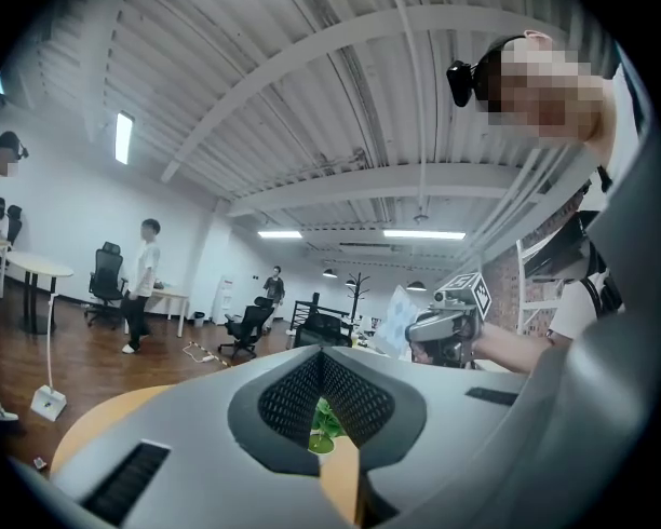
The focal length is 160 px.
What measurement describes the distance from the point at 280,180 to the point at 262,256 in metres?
2.993

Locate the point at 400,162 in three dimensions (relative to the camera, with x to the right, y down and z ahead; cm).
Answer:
(89.7, -129.0, 178.8)

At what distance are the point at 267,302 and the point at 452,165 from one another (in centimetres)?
311.8

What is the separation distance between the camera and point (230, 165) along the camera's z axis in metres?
2.191

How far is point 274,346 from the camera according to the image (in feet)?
10.396

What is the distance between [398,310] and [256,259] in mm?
5097

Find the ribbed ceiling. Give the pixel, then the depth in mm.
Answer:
(337,119), 1337 mm

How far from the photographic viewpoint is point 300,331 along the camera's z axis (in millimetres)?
1278

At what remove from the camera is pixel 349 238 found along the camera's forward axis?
4218 mm

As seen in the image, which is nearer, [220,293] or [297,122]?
[297,122]

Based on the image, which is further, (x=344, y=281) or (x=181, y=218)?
(x=344, y=281)

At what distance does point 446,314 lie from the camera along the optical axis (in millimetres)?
234

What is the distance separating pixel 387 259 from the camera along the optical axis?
4.863 meters

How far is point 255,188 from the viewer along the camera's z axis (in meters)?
2.868

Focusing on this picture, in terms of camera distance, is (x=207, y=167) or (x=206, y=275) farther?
(x=206, y=275)

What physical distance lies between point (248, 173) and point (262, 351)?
129.23 inches

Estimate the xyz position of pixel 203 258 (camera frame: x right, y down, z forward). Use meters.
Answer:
(-2.807, -0.120, 3.040)

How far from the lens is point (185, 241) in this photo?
276.1cm
